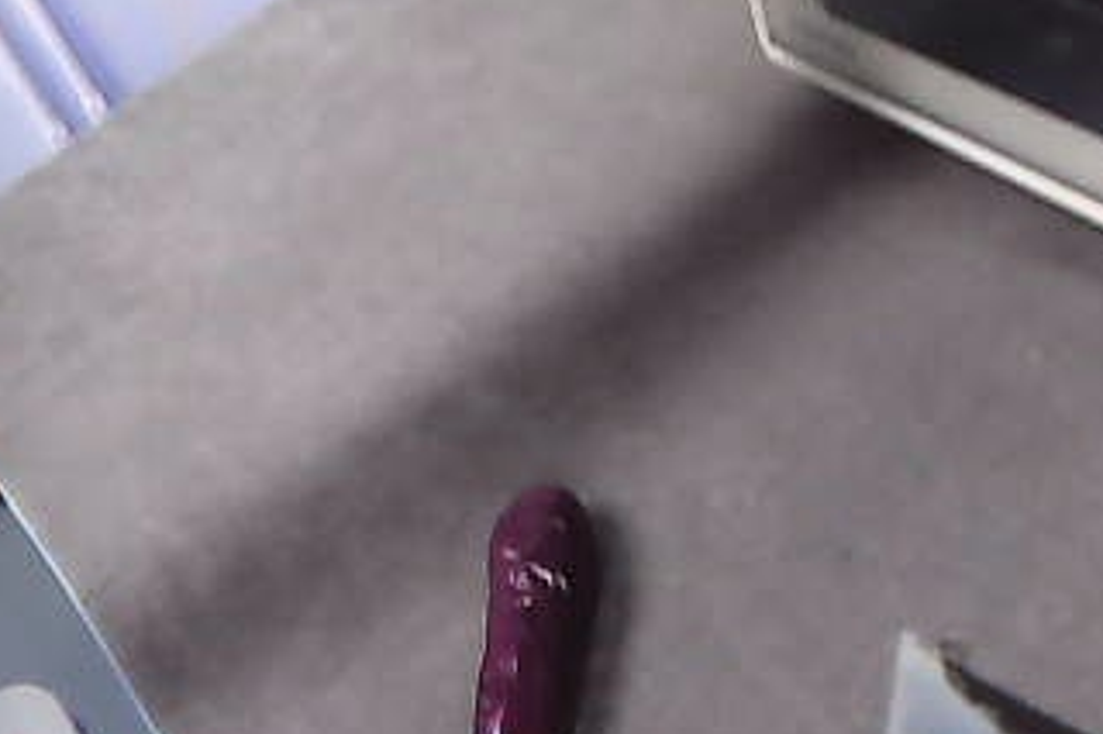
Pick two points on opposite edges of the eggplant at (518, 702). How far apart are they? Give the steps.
Real size: about 3.7 cm
Edge pixels: (475, 699), (575, 707)
Size in the image = sqrt((575 - 475)^2 + (707 - 699)^2) = 100 px
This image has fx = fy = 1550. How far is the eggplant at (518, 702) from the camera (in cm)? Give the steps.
Distance from the camera = focal length * real size / size in the image = 1550 * 3.7 / 100 = 57.4 cm
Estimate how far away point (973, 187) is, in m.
0.68
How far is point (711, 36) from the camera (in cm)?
80.0
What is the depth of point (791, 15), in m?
0.70
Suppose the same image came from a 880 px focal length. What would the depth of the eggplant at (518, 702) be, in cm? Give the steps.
Distance from the camera = focal length * real size / size in the image = 880 * 3.7 / 100 = 32.6 cm
